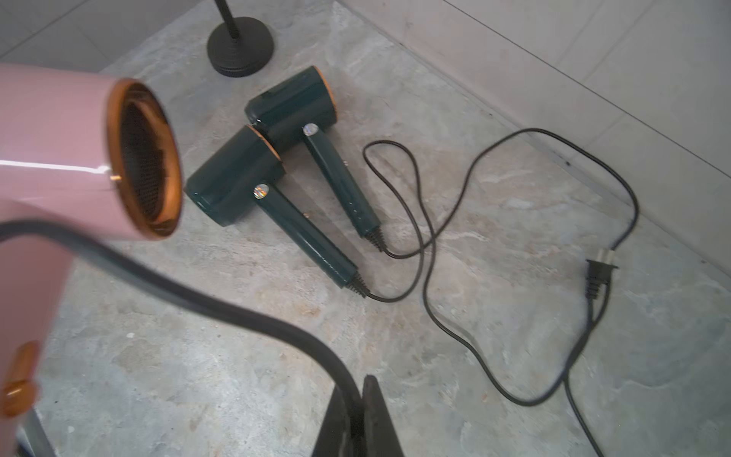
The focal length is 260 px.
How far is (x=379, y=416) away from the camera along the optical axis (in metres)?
0.070

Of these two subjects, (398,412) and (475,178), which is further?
(475,178)

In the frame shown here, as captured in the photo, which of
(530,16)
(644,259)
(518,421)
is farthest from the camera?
(644,259)

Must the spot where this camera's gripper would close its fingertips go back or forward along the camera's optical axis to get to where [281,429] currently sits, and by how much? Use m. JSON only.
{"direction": "forward", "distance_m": 0.201}

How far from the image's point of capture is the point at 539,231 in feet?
1.143

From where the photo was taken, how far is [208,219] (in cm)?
37.6

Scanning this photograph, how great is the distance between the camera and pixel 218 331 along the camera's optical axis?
33.1 cm

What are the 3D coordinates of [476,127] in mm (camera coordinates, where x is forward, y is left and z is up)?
(398, -190, 167)

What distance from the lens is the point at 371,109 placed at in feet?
1.368

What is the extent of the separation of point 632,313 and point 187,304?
18.25 inches

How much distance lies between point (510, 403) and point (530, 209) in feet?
0.768

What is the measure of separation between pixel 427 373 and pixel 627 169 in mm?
367

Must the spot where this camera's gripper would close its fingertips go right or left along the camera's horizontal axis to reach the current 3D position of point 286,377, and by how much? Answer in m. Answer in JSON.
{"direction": "left", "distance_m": 0.082}

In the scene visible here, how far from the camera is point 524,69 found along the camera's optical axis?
352 millimetres

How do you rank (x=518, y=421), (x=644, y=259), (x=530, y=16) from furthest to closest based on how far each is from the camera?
(x=644, y=259), (x=530, y=16), (x=518, y=421)

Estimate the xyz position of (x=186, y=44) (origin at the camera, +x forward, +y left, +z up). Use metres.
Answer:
(0.481, 0.315, 0.347)

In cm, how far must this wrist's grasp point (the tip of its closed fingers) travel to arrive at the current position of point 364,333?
23.4

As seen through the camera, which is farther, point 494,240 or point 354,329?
point 494,240

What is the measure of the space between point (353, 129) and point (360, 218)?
0.158 m

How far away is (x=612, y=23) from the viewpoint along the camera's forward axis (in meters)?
0.268

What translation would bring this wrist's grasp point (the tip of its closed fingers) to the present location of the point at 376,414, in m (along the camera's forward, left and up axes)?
(-0.025, -0.006, 0.006)

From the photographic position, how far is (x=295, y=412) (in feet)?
0.986

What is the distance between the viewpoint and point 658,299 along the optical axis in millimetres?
318

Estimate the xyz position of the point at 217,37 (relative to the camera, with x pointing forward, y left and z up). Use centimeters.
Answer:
(45.9, 24.4, 34.3)

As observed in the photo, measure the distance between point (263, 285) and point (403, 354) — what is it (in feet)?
0.649

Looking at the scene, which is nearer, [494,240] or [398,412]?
[398,412]

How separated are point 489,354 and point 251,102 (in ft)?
1.409
